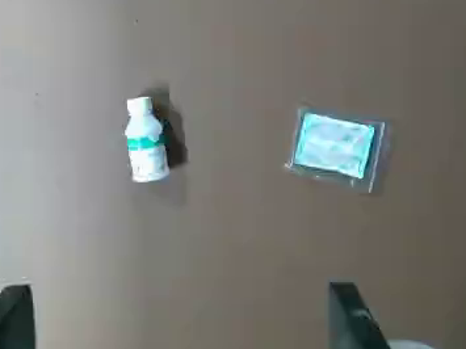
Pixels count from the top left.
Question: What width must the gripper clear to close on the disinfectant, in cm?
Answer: 4.2 cm

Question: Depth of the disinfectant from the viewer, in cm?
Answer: 60.1 cm

